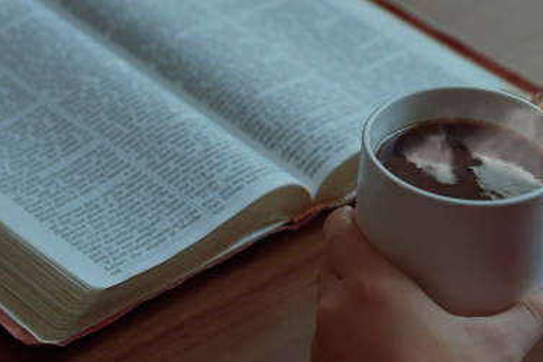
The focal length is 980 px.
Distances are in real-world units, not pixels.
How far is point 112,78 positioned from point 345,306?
35cm

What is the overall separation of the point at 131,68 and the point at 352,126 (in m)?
0.20

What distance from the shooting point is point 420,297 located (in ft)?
1.75

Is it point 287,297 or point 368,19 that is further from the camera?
point 368,19

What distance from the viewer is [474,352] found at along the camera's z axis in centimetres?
53

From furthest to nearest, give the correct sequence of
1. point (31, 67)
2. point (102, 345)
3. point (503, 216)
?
1. point (31, 67)
2. point (102, 345)
3. point (503, 216)

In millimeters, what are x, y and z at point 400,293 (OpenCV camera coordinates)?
(70, 61, 533)

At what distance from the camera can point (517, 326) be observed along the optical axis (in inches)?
21.3

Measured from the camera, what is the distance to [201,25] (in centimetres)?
91

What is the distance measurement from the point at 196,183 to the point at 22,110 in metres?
0.18

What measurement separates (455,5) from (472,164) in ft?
1.51

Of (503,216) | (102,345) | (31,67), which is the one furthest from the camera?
(31,67)

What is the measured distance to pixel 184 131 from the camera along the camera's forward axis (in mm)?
768

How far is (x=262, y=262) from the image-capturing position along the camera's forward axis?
717 millimetres

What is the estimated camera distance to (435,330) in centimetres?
53

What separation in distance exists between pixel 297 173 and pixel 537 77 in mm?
264

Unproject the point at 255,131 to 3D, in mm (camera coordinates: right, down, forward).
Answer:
(-13, -40, 789)

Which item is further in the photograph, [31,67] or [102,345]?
[31,67]

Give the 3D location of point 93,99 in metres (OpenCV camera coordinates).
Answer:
(-0.15, -0.07, 0.81)

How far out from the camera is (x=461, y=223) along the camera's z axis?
50 centimetres

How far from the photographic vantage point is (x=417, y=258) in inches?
20.7

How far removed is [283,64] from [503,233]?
39cm

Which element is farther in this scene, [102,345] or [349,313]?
[102,345]
